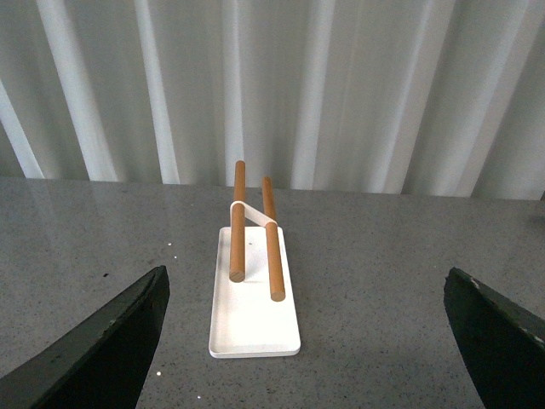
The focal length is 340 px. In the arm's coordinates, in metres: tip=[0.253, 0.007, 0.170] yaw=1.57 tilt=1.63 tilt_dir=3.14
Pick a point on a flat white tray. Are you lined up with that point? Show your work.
Flat white tray: pixel (255, 328)
Where the gripper would land if lowered straight down: below the image
Error right in the image ≈ -0.020 m
Error up in the image ≈ 0.225 m
Image right, in the arm's axes = (cos(yaw), sin(yaw)) = (cos(1.57), sin(1.57)) = (0.001, 1.000)
Image up, in the arm's axes = (-sin(yaw), cos(yaw)) = (-1.000, 0.001)
Move = error right × image right + error up × image up = -0.020 × (0.001, 1.000) + 0.225 × (-1.000, 0.001) = (-0.225, -0.020) m
Goal = tip + move = (0.253, 0.007) + (-0.225, -0.020) = (0.028, -0.013) m
Length of the move = √((-0.225)² + (-0.020)²) = 0.226 m
Lined up (within 0.02 m)? 0.226 ≥ 0.02, so no
